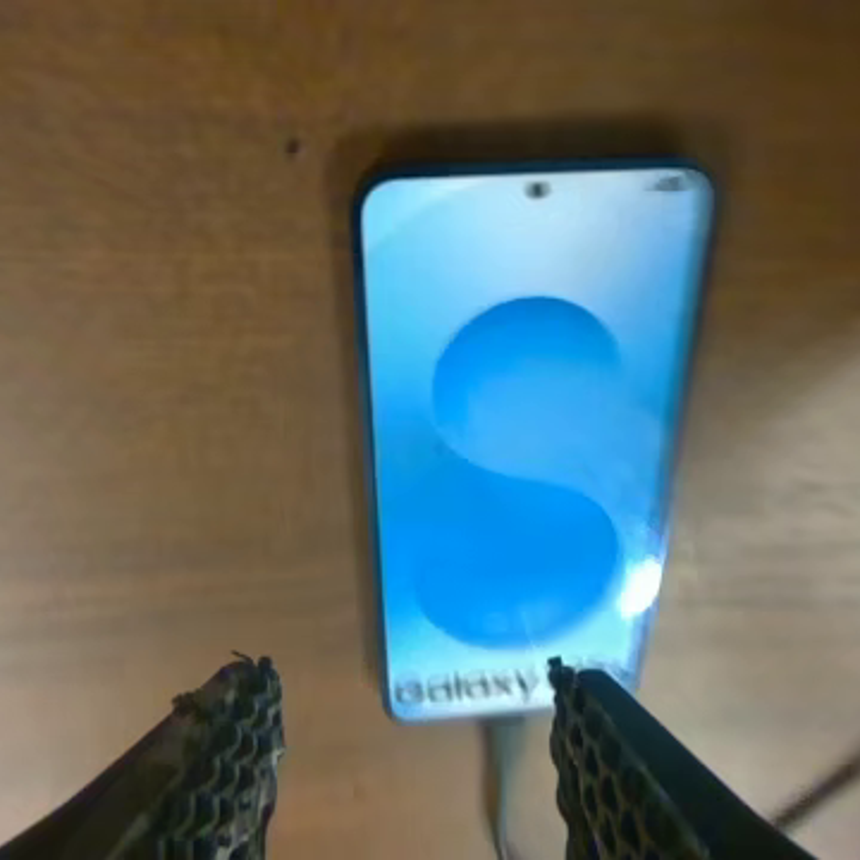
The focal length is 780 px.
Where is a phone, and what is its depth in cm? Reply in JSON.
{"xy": [529, 261], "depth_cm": 16.0}
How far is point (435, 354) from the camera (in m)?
0.169
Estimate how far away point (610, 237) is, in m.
0.159
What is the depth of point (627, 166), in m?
0.156
